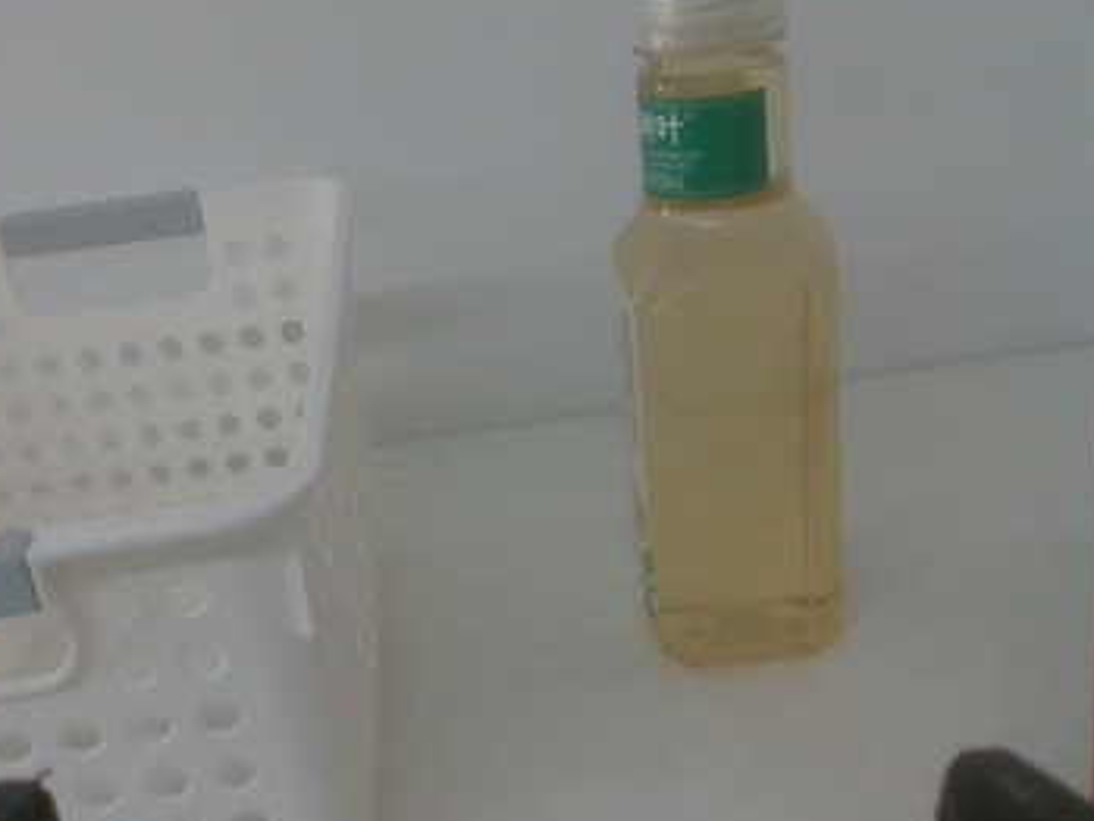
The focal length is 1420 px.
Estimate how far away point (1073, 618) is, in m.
0.445
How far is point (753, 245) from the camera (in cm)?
37.8
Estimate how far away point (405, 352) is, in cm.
61.9
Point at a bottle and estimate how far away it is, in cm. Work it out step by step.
Location: (725, 242)
Edge pixels: (625, 321), (834, 301)
Apparent span = sqrt((834 - 625)^2 + (321 - 301)^2) = 210 px
Real span ≈ 5.8 cm
Distance = focal length * real span / apparent span = 1420 * 5.8 / 210 = 39.2 cm
